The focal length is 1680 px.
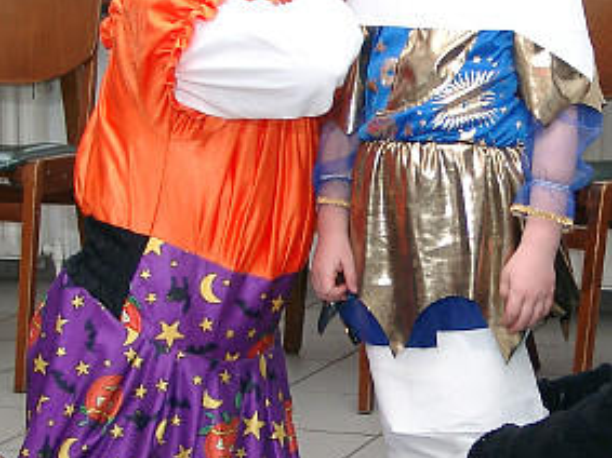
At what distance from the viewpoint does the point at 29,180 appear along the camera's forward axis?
3.64 metres

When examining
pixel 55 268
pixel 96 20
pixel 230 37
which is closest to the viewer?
pixel 230 37

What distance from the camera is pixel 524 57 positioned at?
1964 millimetres

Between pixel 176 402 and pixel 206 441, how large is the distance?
2.5 inches

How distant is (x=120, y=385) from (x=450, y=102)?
51 cm

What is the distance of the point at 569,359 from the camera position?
3905 mm

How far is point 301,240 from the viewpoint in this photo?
2.10m

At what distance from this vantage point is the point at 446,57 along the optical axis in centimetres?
197

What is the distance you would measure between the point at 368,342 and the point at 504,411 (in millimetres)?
183

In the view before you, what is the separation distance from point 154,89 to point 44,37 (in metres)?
2.28

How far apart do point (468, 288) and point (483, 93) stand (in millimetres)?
230

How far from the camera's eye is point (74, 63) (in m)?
4.17

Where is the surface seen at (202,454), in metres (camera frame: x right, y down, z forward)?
(-0.12, 0.27, 2.04)

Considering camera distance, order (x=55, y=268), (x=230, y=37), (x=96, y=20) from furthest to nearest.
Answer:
(x=55, y=268) > (x=96, y=20) > (x=230, y=37)

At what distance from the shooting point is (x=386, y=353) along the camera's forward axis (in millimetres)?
2000

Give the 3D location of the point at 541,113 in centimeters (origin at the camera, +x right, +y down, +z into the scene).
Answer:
(28, -14, 196)

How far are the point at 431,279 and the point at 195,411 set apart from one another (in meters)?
0.33

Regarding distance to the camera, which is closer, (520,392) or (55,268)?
(520,392)

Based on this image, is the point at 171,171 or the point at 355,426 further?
the point at 355,426

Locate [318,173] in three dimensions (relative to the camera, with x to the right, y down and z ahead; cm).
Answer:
(2, -7, 210)

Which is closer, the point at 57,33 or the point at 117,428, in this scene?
the point at 117,428

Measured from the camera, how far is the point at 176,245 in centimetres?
202

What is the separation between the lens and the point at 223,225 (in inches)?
79.8
